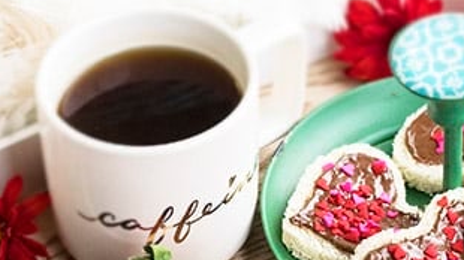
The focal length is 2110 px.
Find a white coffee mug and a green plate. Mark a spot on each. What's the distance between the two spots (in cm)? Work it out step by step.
White coffee mug: at (168, 172), depth ≈ 96.6 cm
Green plate: at (380, 132), depth ≈ 102.8 cm
Offset across the image ≈ 10.4 cm
Depth offset = 102.8 − 96.6 = 6.2 cm
Distance = √(offset across the image² + depth offset²) = √(10.4² + 6.2²) = 12.1 cm
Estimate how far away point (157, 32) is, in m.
1.04
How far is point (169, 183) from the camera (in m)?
0.97
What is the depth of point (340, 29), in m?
1.12
